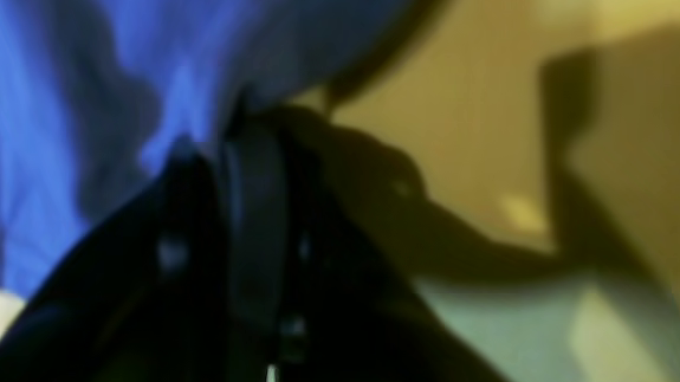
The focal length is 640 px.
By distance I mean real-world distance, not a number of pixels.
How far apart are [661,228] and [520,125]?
2.5cm

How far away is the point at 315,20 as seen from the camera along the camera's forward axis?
0.11 m

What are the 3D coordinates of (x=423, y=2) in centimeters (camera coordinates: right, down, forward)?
(1.3, -3.0, 10.7)

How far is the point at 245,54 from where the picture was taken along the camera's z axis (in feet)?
0.35

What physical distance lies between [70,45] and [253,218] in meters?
0.07

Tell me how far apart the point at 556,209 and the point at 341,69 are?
0.04 metres

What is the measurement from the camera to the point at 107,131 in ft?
0.43

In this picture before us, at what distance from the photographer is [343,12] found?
0.11 metres

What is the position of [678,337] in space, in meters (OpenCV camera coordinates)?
(0.051, 0.023, 0.109)

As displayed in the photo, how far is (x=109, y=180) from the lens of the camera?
133 mm

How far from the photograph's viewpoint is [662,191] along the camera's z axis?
0.10 m

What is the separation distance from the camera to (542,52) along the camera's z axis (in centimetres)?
10.4

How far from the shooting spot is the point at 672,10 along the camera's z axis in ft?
0.32

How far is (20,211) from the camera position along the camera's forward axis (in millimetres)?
144

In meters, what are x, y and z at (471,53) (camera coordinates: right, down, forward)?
(0.020, -0.022, 0.107)
